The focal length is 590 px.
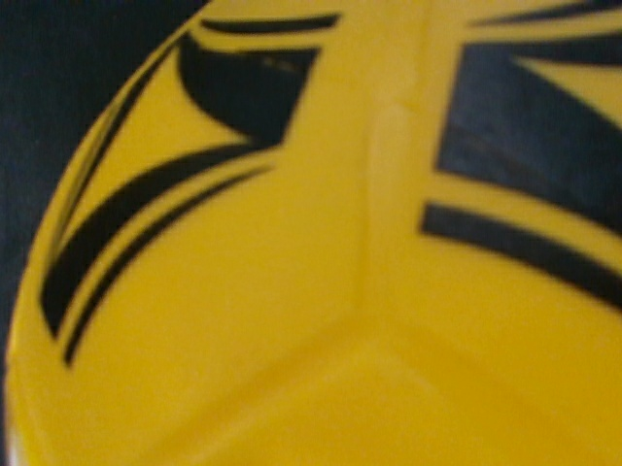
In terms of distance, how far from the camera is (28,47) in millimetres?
182

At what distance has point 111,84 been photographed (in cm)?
18.1

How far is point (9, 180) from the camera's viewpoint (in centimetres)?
18.0

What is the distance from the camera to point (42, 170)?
18.1 centimetres

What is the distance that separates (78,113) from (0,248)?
47 millimetres

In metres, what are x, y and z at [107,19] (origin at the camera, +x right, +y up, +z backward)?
(-0.063, 0.066, -0.183)

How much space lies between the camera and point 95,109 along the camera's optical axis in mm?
181

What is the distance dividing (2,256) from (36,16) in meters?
0.074

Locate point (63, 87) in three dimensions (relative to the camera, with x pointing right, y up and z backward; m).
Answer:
(-0.076, 0.045, -0.182)

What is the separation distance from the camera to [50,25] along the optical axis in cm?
18.3

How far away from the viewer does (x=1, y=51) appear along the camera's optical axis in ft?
0.594

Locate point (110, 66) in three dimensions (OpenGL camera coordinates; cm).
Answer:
(-6.2, 5.1, -18.2)

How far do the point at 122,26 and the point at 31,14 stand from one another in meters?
0.028

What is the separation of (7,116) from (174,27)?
5.7 centimetres

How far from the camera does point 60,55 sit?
0.598 feet

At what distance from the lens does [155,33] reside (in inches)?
7.14
